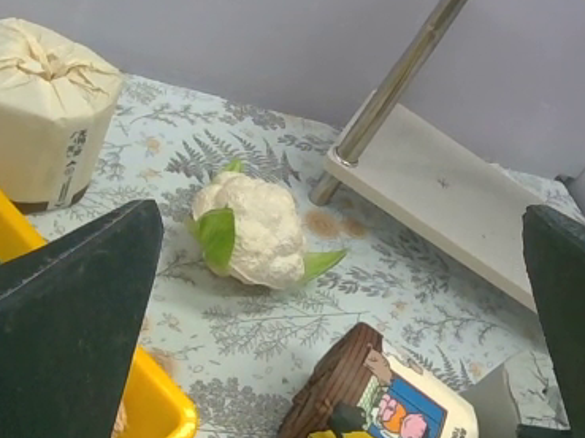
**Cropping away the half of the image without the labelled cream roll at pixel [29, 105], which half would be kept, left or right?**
left

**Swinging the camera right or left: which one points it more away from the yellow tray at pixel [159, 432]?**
right

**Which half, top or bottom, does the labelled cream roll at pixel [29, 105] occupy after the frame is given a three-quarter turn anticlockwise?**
top

